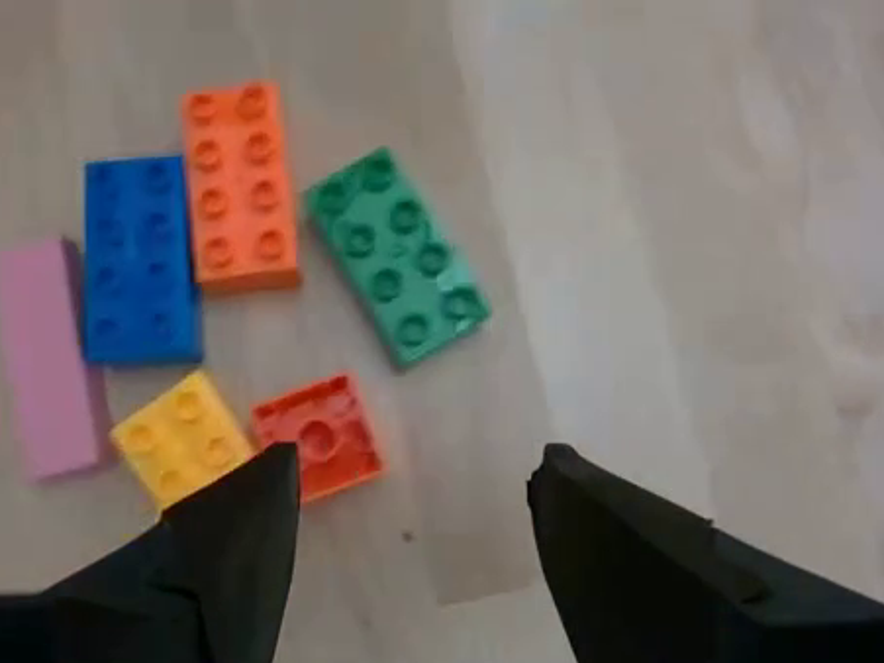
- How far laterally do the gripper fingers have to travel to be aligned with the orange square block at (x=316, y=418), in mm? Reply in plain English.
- Lining my fingers up with the orange square block at (x=316, y=418) takes a sideways move of 23 mm to the left.
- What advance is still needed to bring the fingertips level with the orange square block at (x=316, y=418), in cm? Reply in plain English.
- The gripper's remaining advance to be level with the orange square block at (x=316, y=418) is 7.1 cm.
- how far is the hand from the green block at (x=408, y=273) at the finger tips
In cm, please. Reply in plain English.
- The Euclidean distance from the gripper fingertips to the green block at (x=408, y=273) is 9.6 cm.
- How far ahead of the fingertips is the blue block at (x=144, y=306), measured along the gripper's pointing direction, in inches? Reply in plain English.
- Measured along the approach axis, the fingertips are short of the blue block at (x=144, y=306) by 3.5 in.
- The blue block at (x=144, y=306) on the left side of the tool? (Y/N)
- Y
